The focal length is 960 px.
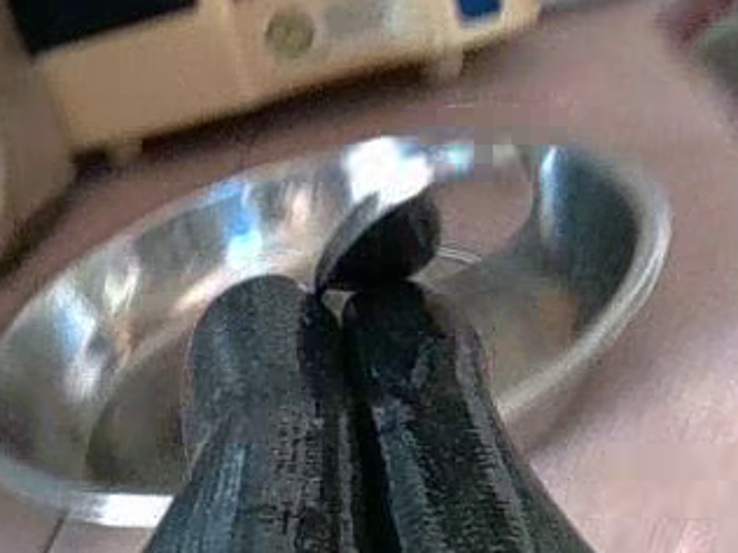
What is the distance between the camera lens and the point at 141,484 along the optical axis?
0.650 feet

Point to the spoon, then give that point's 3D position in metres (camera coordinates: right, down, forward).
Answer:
(379, 232), at (0.001, -0.005, 0.101)

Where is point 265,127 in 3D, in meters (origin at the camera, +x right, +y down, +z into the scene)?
(-0.048, -0.067, 0.425)

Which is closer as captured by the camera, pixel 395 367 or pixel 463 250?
pixel 395 367

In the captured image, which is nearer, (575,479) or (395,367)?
(395,367)

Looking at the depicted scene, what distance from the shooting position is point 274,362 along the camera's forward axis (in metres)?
0.080

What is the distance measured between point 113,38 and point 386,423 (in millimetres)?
348

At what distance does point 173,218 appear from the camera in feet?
0.876

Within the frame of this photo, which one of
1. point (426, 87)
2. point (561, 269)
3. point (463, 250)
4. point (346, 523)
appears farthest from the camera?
point (426, 87)

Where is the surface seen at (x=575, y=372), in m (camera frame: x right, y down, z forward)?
(0.035, 0.017, 0.166)

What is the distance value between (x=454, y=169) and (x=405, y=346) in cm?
18.2

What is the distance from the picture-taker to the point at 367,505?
6.9cm

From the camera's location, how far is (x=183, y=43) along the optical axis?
0.386m

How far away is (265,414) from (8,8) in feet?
1.150

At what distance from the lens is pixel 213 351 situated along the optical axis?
89 millimetres

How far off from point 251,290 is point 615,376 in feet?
0.433

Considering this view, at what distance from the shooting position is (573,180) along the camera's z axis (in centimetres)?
23.4

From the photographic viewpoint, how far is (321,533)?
2.41 inches
